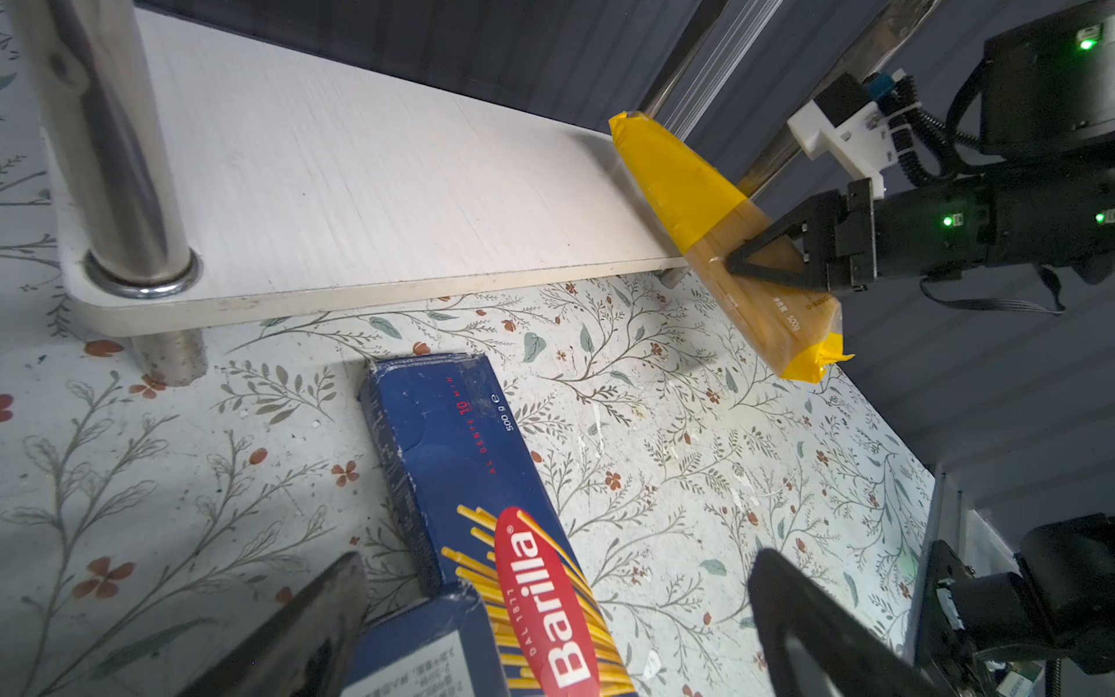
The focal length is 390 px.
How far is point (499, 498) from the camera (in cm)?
19.1
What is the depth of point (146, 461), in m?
0.17
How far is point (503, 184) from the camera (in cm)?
30.6
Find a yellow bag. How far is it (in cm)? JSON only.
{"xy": [787, 320], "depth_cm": 31.1}
